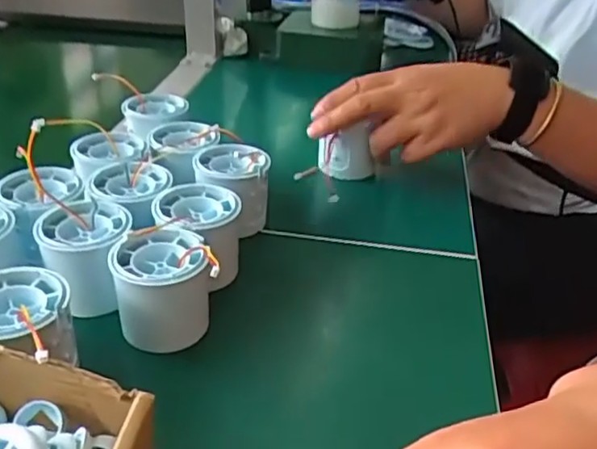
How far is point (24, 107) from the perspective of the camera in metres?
1.069

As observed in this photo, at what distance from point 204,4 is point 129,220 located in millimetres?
460

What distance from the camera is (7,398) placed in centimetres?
26.5

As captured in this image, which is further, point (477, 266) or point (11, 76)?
point (11, 76)

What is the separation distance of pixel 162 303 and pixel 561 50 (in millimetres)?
511

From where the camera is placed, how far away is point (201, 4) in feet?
2.477

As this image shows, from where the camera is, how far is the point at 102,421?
26.0cm

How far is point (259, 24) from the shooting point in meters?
0.804

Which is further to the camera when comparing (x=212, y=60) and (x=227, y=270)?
(x=212, y=60)

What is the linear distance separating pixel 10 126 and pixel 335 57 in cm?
59.4

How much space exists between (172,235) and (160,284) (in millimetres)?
45

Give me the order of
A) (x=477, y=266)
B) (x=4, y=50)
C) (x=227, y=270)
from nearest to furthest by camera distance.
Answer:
(x=227, y=270)
(x=477, y=266)
(x=4, y=50)

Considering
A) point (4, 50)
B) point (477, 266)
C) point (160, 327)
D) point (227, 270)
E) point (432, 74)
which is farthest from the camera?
point (4, 50)

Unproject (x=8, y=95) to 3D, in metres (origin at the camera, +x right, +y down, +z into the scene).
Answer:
(-0.480, -0.213, 1.034)

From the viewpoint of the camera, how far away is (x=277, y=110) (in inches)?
30.15

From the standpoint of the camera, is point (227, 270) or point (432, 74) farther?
point (432, 74)

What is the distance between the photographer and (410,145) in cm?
49.9

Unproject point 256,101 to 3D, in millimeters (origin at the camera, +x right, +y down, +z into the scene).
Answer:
(-50, -149, 757)

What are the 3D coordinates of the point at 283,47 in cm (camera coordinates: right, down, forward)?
(-1.8, -21.4, 75.6)

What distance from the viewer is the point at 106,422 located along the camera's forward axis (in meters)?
0.260

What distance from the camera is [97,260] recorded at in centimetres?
35.8

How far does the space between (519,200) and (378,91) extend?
0.358 metres

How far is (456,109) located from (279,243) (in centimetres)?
17.1
